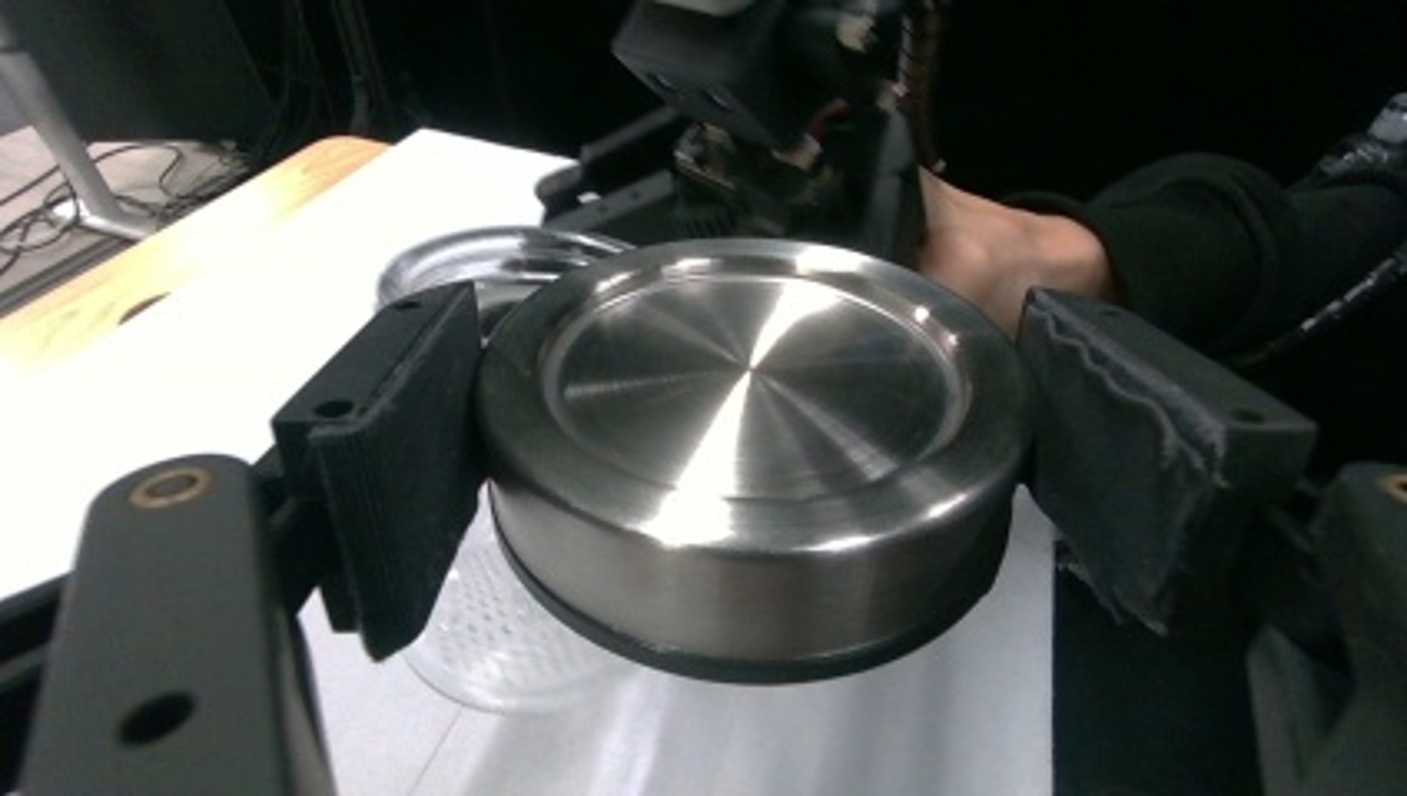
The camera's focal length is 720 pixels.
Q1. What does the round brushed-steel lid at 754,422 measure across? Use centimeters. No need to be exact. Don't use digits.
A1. Seven centimetres.

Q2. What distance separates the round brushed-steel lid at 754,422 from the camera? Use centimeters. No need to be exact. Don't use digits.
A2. Ten centimetres.

